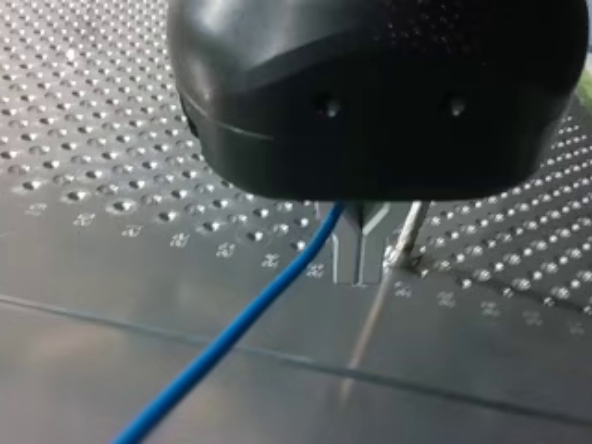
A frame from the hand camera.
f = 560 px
Q: How far away does the spot at pixel (487, 313) sit from the point where this was shot? A rough figure will do.
A: 0.24 metres or so.
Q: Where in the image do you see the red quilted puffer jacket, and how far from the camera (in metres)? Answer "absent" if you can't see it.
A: absent
Q: Locate the thin metal post and estimate the distance from the camera (metres). Answer "absent" if you can't see it.
A: (406, 237), 0.26 metres
Q: depth of the spot at pixel (126, 93)
A rough figure will do.
A: Close to 0.35 metres.
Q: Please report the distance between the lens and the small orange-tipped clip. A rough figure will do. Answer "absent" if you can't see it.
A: absent
